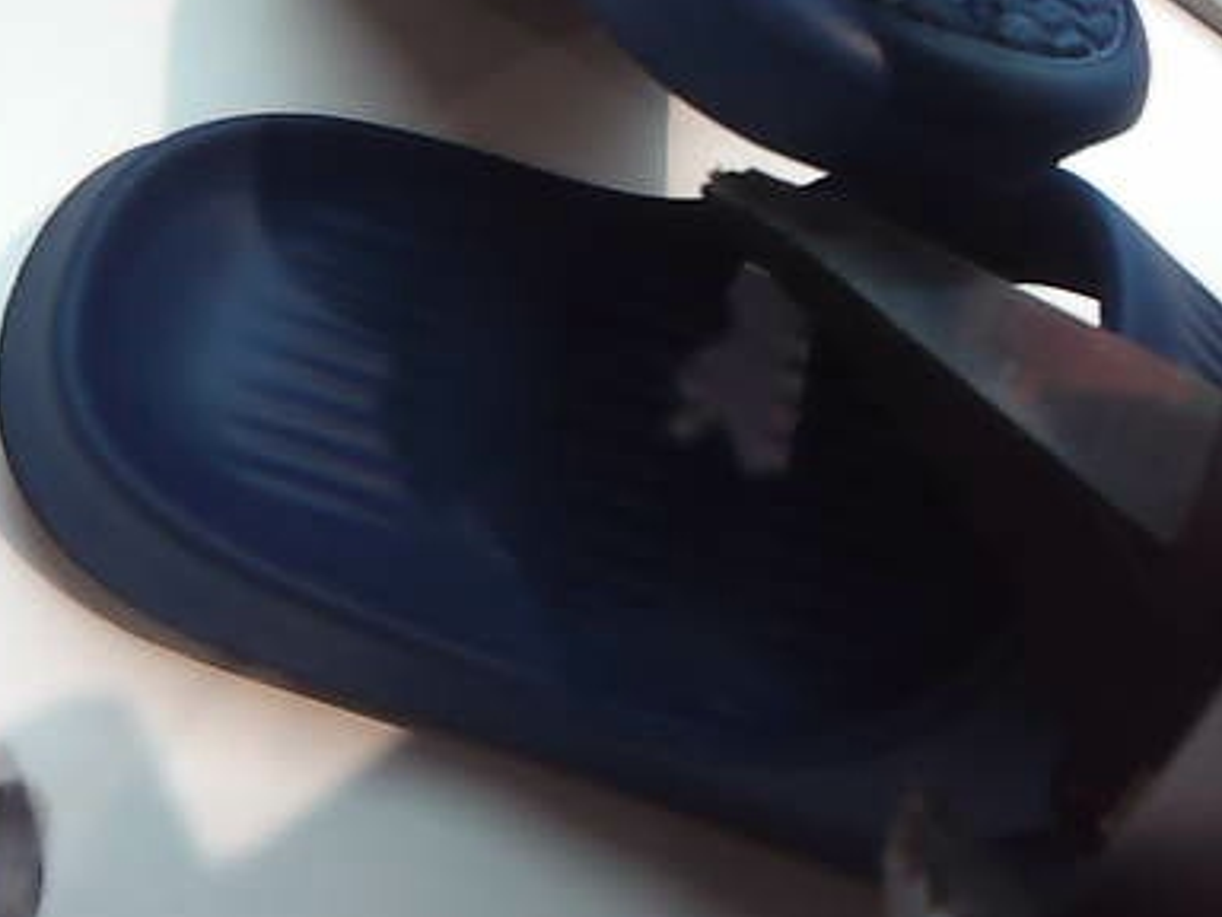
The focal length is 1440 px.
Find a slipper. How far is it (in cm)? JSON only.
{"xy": [456, 440], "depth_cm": 22.9}
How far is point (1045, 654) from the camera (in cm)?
16.2
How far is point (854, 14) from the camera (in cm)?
17.8
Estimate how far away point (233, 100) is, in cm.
26.8
